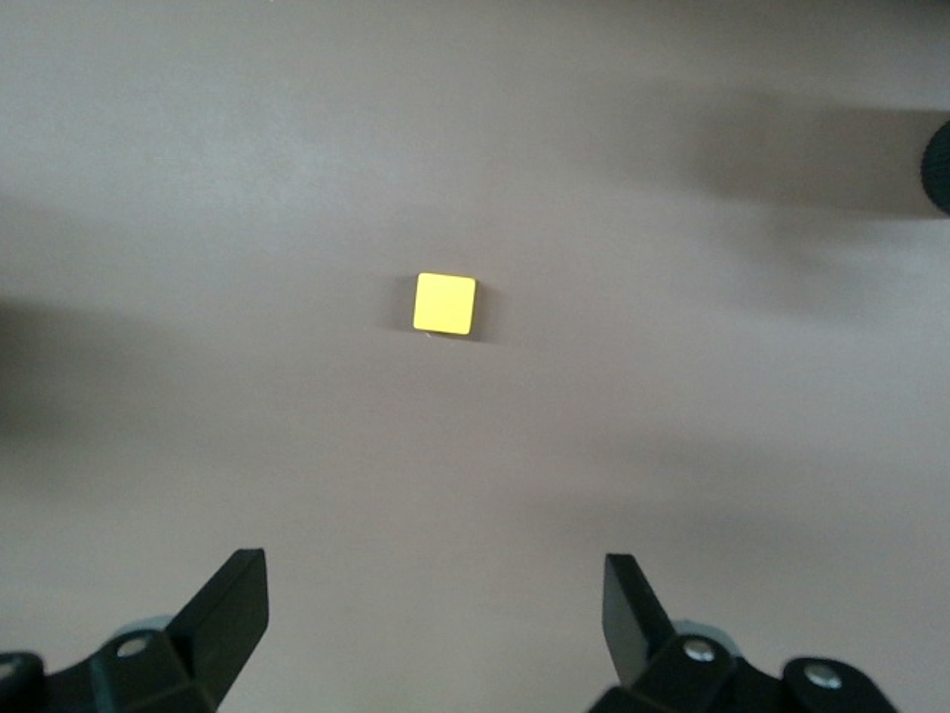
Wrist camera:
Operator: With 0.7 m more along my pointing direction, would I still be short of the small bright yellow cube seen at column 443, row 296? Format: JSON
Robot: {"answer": false}
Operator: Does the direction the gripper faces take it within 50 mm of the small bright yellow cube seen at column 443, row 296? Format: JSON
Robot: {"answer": false}
